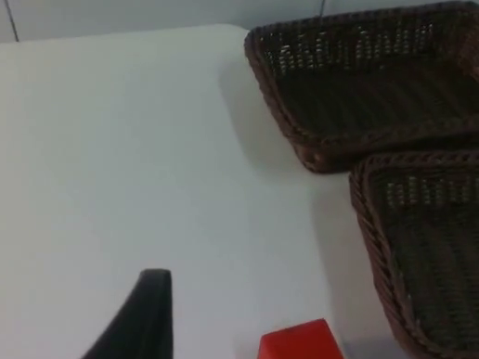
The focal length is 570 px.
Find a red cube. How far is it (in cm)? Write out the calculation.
Pixel: (301, 345)
Edge pixels: (260, 340), (336, 340)
Span in pixels = 336 − 260 = 76 px
Real span ≈ 5.2 cm
Depth = focal length × real span / span in pixels = 570 × 5.2 / 76 = 39.0 cm
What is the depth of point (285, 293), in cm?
47.1
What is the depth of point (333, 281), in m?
0.48
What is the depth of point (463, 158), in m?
0.49
